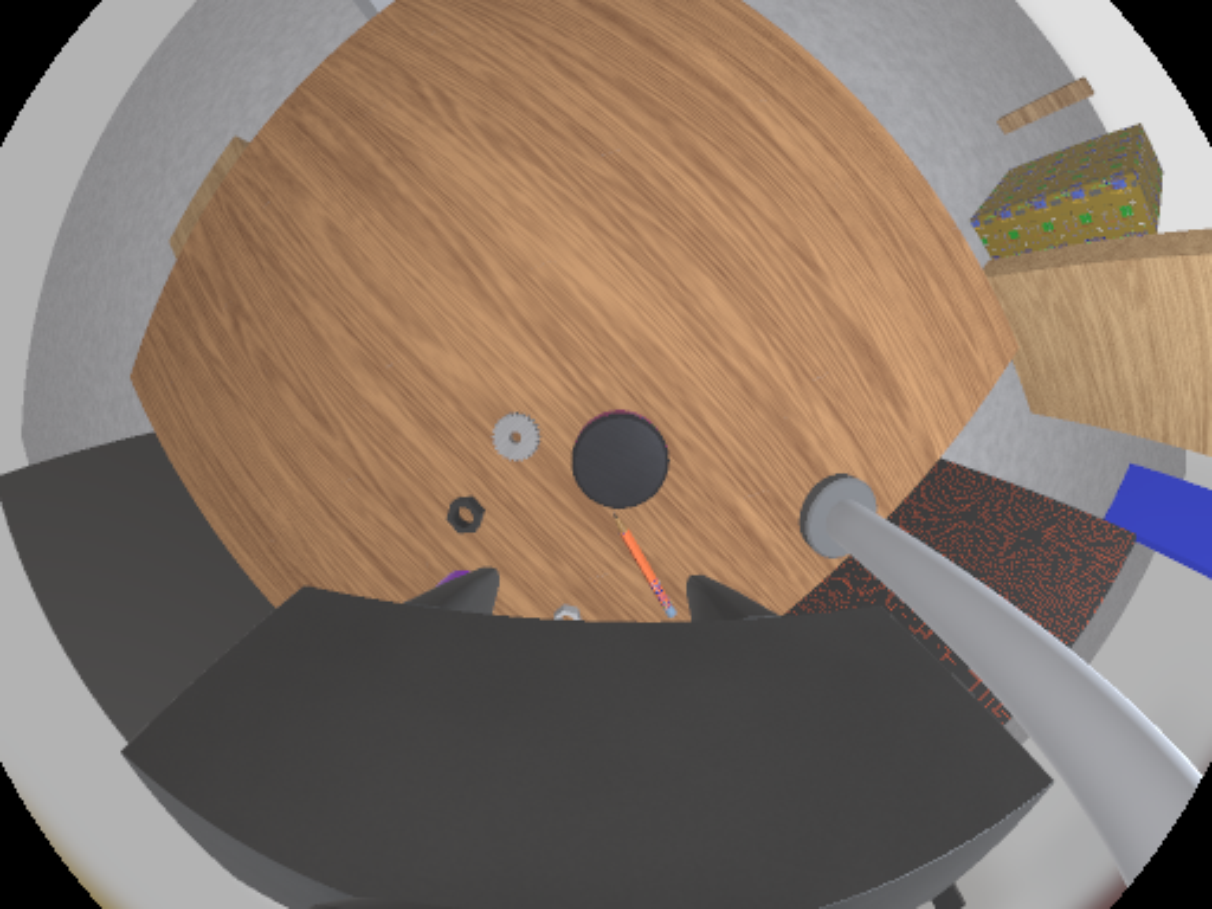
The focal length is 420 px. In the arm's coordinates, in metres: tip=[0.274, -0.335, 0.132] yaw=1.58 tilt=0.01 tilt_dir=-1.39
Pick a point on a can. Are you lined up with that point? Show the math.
Can: at (619, 460)
Going straight down, the gripper lands at: (601, 449)
Error right in the picture ≈ 0.015 m
Error up in the picture ≈ -0.009 m
Picture right, in the arm's axes = (cos(yaw), sin(yaw)) = (cos(1.58), sin(1.58)) = (-0.009, 1.000)
Picture up, in the arm's axes = (-sin(yaw), cos(yaw)) = (-1.000, -0.009)
Move = error right × picture right + error up × picture up = 0.015 × (-0.009, 1.000) + (-0.009) × (-1.000, -0.009) = (0.009, 0.015) m
New position = tip + move = (0.274, -0.335) + (0.009, 0.015) = (0.283, -0.320) m
Length of the move = √(0.009² + 0.015²) = 0.017 m
Lined up (within 0.02 m)? 0.017 < 0.02, so yes
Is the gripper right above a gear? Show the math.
Gear: at (510, 443)
Going straight down, the gripper lands at: (601, 449)
Error right in the picture ≈ -0.084 m
Error up in the picture ≈ -0.003 m
Picture right, in the arm's axes = (cos(yaw), sin(yaw)) = (cos(1.58), sin(1.58)) = (-0.009, 1.000)
Picture up, in the arm's axes = (-sin(yaw), cos(yaw)) = (-1.000, -0.009)
Move = error right × picture right + error up × picture up = -0.084 × (-0.009, 1.000) + (-0.003) × (-1.000, -0.009) = (0.004, -0.084) m
New position = tip + move = (0.274, -0.335) + (0.004, -0.084) = (0.278, -0.419) m
Length of the move = √(0.004² + (-0.084)²) = 0.084 m
Lined up (within 0.02 m)? 0.084 ≥ 0.02, so no
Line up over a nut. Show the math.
Nut: at (460, 521)
Going straight down, the gripper lands at: (601, 449)
Error right in the picture ≈ -0.137 m
Error up in the picture ≈ -0.085 m
Picture right, in the arm's axes = (cos(yaw), sin(yaw)) = (cos(1.58), sin(1.58)) = (-0.009, 1.000)
Picture up, in the arm's axes = (-sin(yaw), cos(yaw)) = (-1.000, -0.009)
Move = error right × picture right + error up × picture up = -0.137 × (-0.009, 1.000) + (-0.085) × (-1.000, -0.009) = (0.086, -0.136) m
New position = tip + move = (0.274, -0.335) + (0.086, -0.136) = (0.360, -0.471) m
Length of the move = √(0.086² + (-0.136)²) = 0.161 m
Lined up to begin with (within 0.02 m)? 0.161 ≥ 0.02, so no
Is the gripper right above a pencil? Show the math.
Pencil: at (645, 569)
Going straight down, the gripper lands at: (601, 449)
Error right in the picture ≈ 0.048 m
Error up in the picture ≈ -0.123 m
Picture right, in the arm's axes = (cos(yaw), sin(yaw)) = (cos(1.58), sin(1.58)) = (-0.009, 1.000)
Picture up, in the arm's axes = (-sin(yaw), cos(yaw)) = (-1.000, -0.009)
Move = error right × picture right + error up × picture up = 0.048 × (-0.009, 1.000) + (-0.123) × (-1.000, -0.009) = (0.123, 0.049) m
New position = tip + move = (0.274, -0.335) + (0.123, 0.049) = (0.397, -0.286) m
Length of the move = √(0.123² + 0.049²) = 0.132 m
Lined up (within 0.02 m)? 0.132 ≥ 0.02, so no
